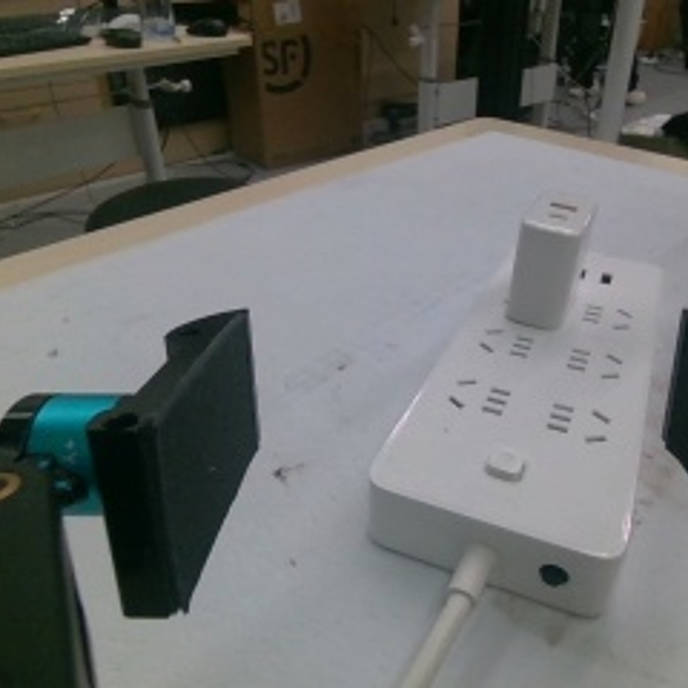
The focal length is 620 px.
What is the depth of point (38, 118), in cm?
205.3
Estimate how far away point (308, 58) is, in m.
2.53
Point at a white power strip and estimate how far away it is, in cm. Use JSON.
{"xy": [505, 465], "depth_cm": 21.2}
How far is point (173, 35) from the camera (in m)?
1.47
